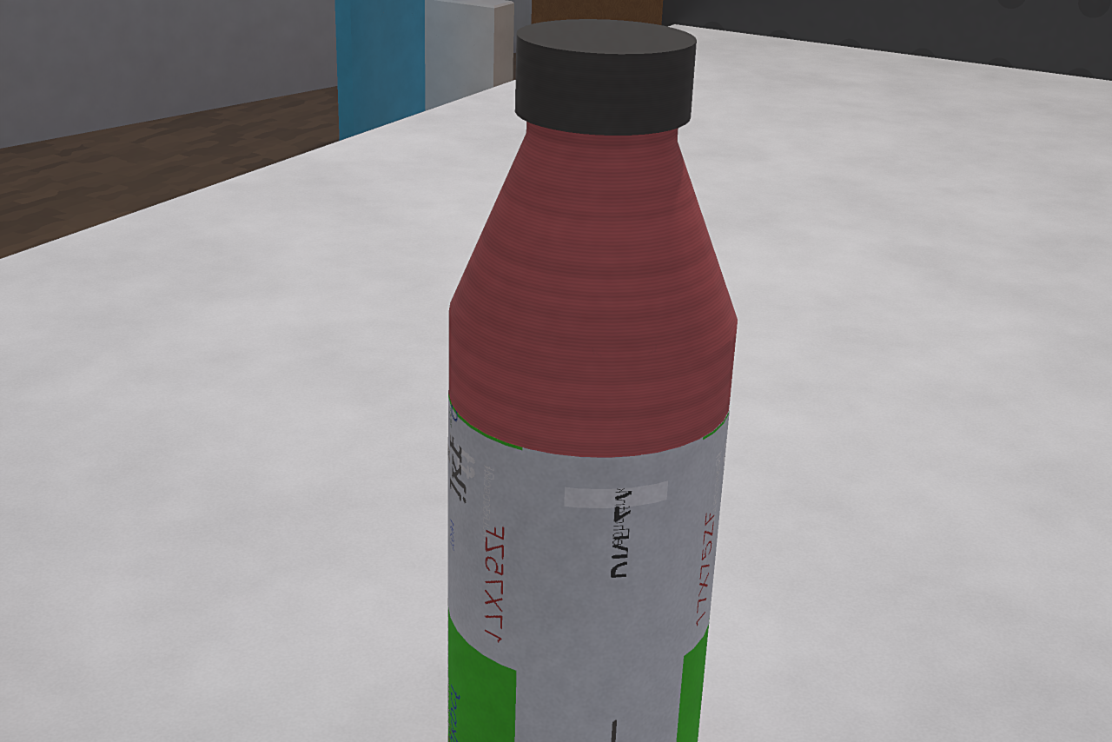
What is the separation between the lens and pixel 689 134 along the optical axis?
81.2 cm

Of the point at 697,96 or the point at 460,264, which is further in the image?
the point at 697,96

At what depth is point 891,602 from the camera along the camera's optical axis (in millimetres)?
366

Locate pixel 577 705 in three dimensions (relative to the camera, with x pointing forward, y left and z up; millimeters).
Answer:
(251, -4, -62)

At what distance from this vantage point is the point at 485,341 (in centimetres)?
23.0

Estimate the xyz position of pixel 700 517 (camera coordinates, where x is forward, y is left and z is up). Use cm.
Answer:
(24.6, -2.6, -2.6)

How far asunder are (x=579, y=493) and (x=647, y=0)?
2.507m

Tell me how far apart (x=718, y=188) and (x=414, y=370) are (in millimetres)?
275

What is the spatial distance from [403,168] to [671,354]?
51.9cm

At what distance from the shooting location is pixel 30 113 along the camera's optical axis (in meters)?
3.519

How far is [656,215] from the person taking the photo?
22.5 cm

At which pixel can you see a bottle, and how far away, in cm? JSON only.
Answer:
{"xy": [588, 407], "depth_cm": 22.6}

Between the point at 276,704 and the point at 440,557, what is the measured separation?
7.3cm

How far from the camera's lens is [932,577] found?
37.8cm

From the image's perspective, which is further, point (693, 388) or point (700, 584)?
point (700, 584)

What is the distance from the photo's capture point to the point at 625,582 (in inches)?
9.49

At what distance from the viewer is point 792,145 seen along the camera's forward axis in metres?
0.796

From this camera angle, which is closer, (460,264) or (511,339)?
(511,339)
